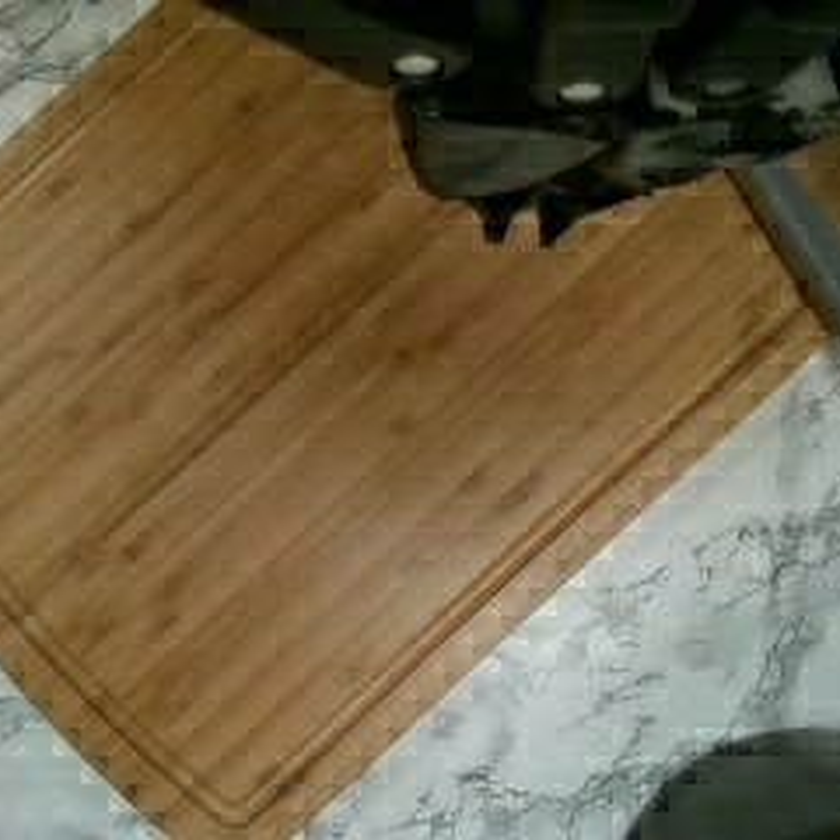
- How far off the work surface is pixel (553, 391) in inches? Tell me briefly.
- Pixel (553, 391) is 0.6 inches above the work surface.
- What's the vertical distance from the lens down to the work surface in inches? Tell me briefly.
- The lens's height over the work surface is 17.6 inches.
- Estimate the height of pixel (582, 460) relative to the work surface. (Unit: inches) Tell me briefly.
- Relative to the work surface, the height of pixel (582, 460) is 0.6 inches.
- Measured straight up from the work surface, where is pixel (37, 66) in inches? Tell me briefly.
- Pixel (37, 66) is 0.0 inches above the work surface.
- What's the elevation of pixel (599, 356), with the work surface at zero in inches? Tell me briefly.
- Measured up from the work surface, pixel (599, 356) is at 0.6 inches.
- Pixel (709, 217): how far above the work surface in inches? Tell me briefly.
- Measured up from the work surface, pixel (709, 217) is at 0.6 inches.
